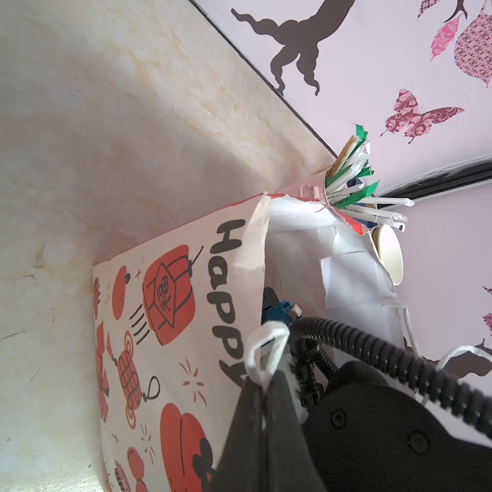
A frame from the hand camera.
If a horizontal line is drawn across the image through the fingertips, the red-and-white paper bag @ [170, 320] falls above it.
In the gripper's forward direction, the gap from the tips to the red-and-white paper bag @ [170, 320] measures 2.1 inches.
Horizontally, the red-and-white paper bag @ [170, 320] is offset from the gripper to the left.
